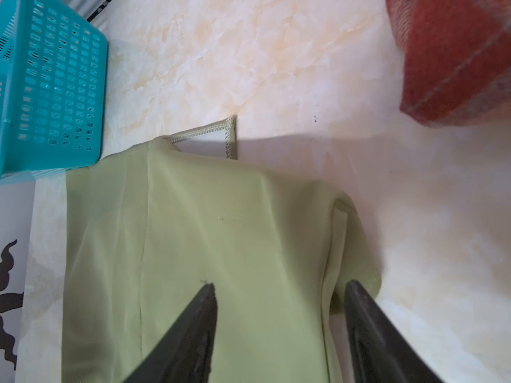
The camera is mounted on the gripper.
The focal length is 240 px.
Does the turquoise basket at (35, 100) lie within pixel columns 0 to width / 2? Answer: Yes
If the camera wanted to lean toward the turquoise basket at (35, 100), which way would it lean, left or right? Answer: Left
